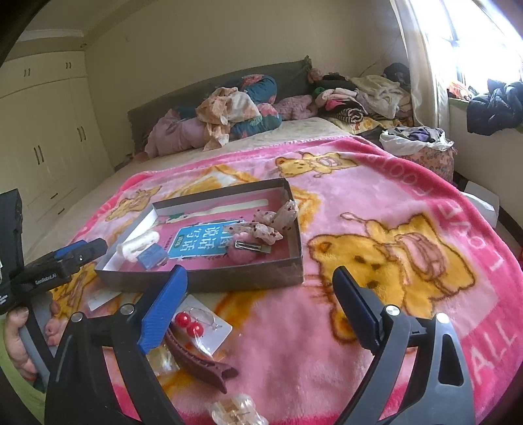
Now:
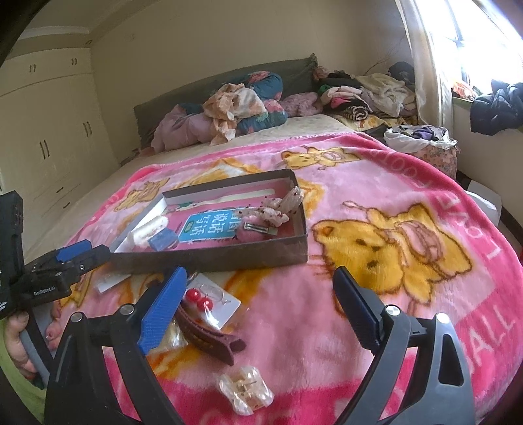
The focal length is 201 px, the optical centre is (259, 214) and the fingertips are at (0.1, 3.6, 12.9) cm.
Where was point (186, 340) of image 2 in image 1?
[178, 365]
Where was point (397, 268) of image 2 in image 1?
[399, 288]
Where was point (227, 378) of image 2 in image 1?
[220, 407]
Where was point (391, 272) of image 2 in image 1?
[392, 293]
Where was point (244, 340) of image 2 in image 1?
[236, 368]
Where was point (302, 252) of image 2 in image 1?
[297, 273]
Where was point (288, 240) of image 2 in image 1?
[282, 262]
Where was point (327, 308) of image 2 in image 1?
[324, 333]
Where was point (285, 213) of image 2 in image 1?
[279, 231]
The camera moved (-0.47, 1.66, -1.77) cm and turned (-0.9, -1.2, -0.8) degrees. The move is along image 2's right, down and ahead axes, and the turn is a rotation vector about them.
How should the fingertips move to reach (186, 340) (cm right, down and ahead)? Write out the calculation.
Same point in image 1: (178, 365)
Lens distortion: too large to triangulate
Depth ≈ 16.6 cm
Right of the camera ≈ -7.5 cm
Down from the camera ≈ 12.9 cm
Offset = (right, down, depth) − fingertips = (-7.5, 12.9, 16.6) − (0.1, 3.6, 12.9) = (-7.6, 9.3, 3.7) cm
Would closing now pinch that exact spot? no
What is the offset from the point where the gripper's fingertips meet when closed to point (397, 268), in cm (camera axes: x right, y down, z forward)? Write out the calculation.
Same point in image 1: (399, 288)
Lens distortion: too large to triangulate
Depth ≈ 16.8 cm
Right of the camera ≈ 14.4 cm
Down from the camera ≈ 5.6 cm
Offset = (right, down, depth) − fingertips = (14.4, 5.6, 16.8) − (0.1, 3.6, 12.9) = (14.3, 2.0, 3.9) cm
Would closing now pinch that exact spot? no
